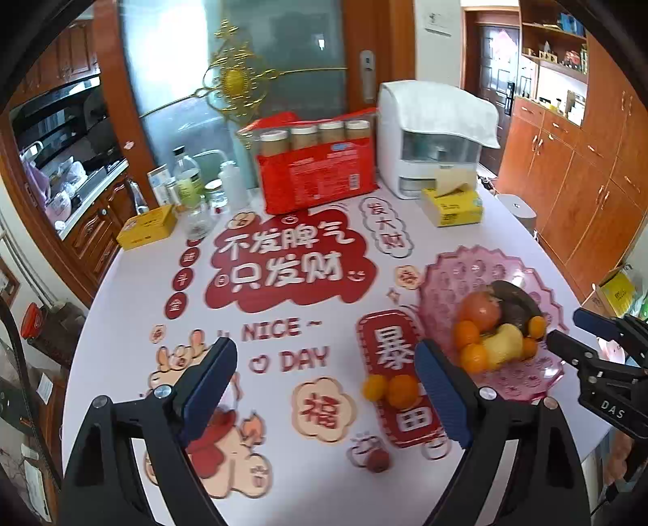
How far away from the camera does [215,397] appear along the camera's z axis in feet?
0.268

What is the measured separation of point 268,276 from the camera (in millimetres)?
450

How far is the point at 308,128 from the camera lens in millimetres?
474

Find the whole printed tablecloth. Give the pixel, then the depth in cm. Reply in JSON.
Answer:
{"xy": [283, 263], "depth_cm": 47.1}

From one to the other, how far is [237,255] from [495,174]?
2.972 metres

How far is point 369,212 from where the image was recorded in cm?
56.3

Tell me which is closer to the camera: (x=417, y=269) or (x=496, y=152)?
(x=417, y=269)

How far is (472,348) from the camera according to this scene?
0.265 metres

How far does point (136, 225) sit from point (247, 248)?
1.247ft

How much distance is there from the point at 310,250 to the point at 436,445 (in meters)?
0.405

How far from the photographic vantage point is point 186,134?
553mm

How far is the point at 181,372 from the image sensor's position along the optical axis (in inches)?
12.90

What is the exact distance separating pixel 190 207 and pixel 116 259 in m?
0.307

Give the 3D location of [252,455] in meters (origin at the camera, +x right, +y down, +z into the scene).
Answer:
(-0.089, 0.232, 0.248)

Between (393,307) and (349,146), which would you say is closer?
(393,307)

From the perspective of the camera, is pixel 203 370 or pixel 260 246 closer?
pixel 203 370

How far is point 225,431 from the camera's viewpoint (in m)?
0.270

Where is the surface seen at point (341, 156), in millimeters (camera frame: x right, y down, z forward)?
(44, -267, 520)

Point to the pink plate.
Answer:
[546, 384]
